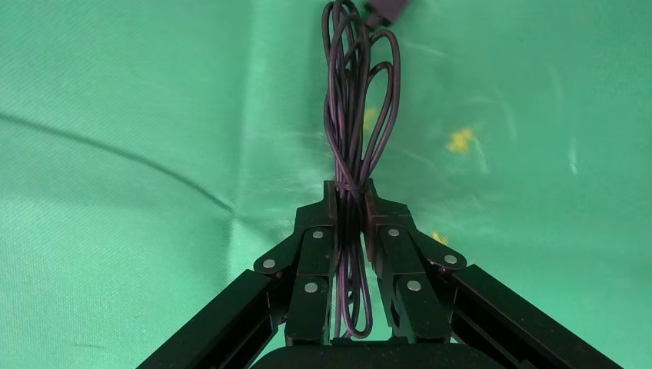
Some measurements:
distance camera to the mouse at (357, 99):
140 mm.
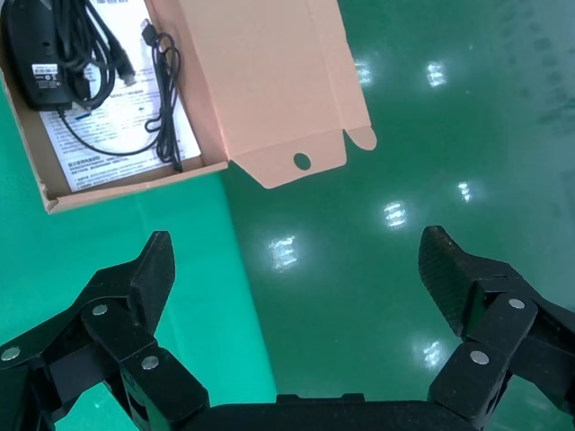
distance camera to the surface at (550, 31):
993 mm.
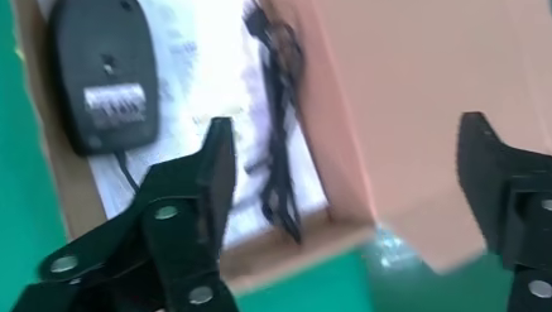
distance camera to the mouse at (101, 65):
331 mm.
